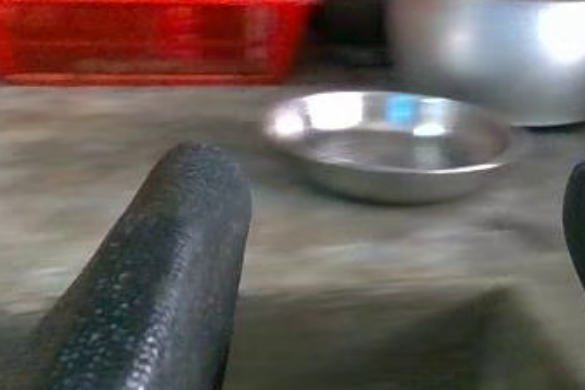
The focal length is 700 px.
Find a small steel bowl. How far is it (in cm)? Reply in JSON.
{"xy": [404, 148], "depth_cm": 49.3}
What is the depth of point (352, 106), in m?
0.516
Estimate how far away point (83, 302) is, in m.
0.063
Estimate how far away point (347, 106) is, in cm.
51.4
